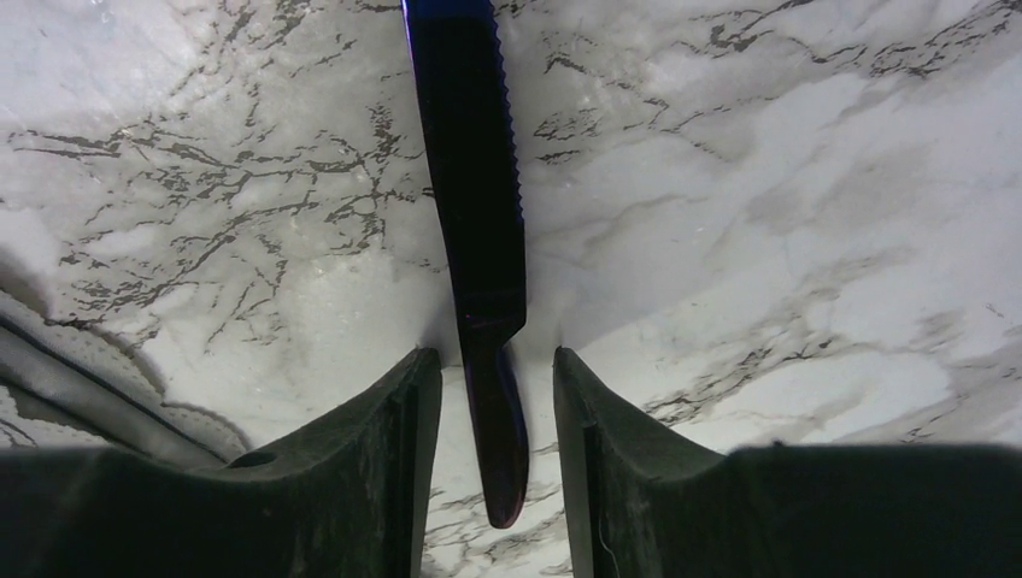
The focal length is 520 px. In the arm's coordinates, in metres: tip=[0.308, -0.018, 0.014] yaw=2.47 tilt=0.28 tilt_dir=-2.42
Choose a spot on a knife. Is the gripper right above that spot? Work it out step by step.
Knife: pixel (448, 24)
Spot straight below the gripper: (495, 358)
Gap right in the image: about -0.006 m
Gap up in the image: about 0.086 m
Image right, in the arm's axes = (cos(yaw), sin(yaw)) = (cos(2.47), sin(2.47)) = (-0.783, 0.622)
Image up, in the arm's axes = (-sin(yaw), cos(yaw)) = (-0.622, -0.783)
Move = gap right * image right + gap up * image up = -0.006 * (-0.783, 0.622) + 0.086 * (-0.622, -0.783) = (-0.049, -0.071) m
Goal = tip + move = (0.308, -0.018) + (-0.049, -0.071) = (0.259, -0.089) m
Length of the move = sqrt((-0.049)^2 + (-0.071)^2) = 0.086 m
Lined up (within 0.02 m)? 0.086 >= 0.02, so no
